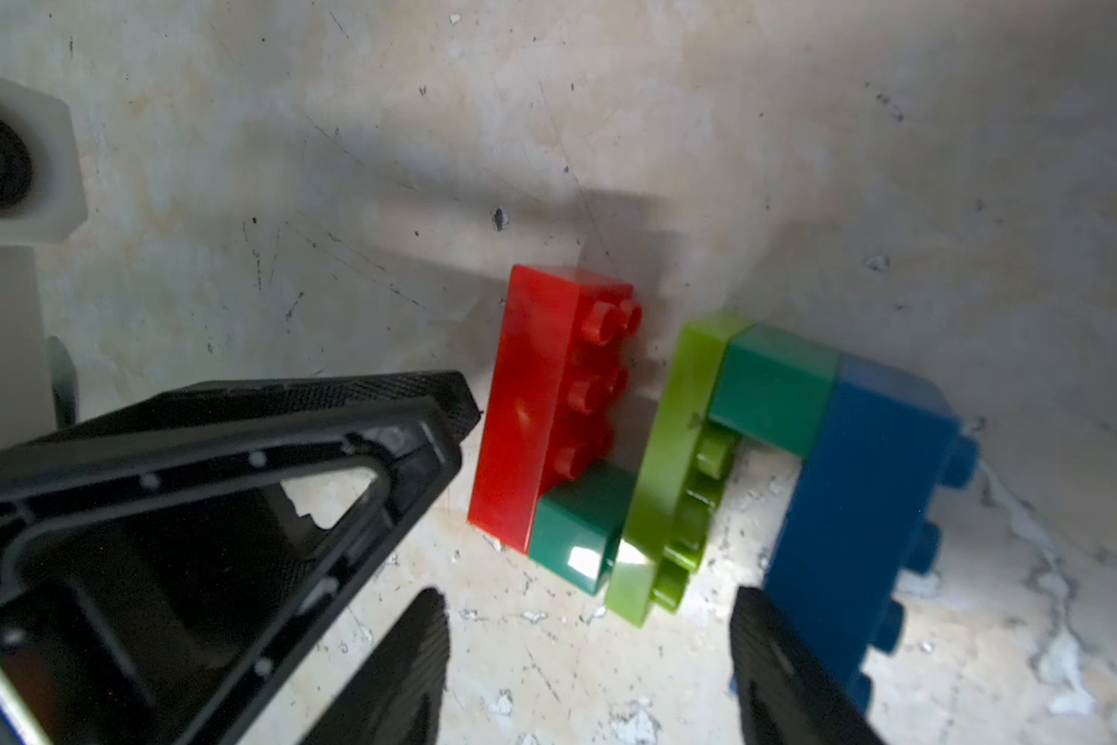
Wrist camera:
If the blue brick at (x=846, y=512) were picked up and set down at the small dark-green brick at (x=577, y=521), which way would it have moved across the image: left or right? left
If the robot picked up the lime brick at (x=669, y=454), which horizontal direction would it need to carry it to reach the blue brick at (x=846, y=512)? right
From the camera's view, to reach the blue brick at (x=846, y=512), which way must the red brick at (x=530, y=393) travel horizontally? right
